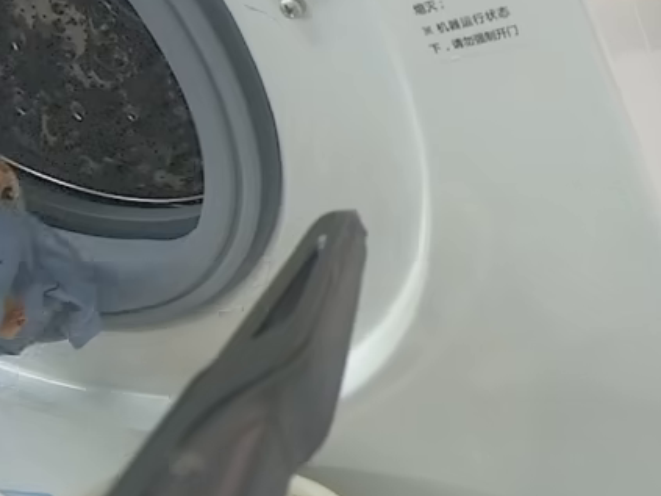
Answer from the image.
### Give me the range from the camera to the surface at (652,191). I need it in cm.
about 25.5 cm

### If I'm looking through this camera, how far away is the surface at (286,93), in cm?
about 30.5 cm

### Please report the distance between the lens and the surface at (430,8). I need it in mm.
about 228 mm

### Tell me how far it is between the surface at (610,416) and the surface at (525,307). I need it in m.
about 0.086 m

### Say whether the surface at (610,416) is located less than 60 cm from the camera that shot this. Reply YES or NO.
YES

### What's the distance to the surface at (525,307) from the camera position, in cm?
about 32.1 cm

